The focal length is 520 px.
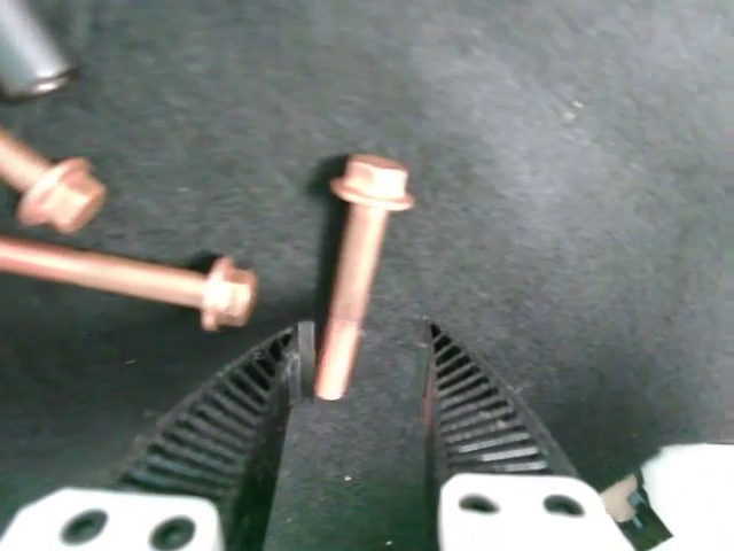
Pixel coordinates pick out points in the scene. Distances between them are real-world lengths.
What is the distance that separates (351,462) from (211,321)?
0.063m

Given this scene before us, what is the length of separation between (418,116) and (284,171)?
35 millimetres

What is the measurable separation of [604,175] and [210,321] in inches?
4.18

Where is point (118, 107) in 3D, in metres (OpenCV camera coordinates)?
(-0.057, -0.039, 0.126)

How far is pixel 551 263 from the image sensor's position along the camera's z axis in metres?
0.138

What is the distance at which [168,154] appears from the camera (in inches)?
5.09

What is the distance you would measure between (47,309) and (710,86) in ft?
0.584

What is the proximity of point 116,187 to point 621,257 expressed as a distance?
13.1cm

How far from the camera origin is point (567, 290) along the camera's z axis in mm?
140

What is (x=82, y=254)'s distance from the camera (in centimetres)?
13.5

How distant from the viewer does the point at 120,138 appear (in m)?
0.128

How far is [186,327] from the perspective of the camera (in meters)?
0.145

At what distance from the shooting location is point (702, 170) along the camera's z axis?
129 mm

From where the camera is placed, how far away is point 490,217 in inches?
5.26

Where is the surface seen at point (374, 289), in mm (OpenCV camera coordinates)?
(5, 6, 141)

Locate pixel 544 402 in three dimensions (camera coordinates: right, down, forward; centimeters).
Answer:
(5.5, 3.9, 15.3)

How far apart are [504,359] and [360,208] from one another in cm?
6.1

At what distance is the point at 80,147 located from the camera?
0.424ft
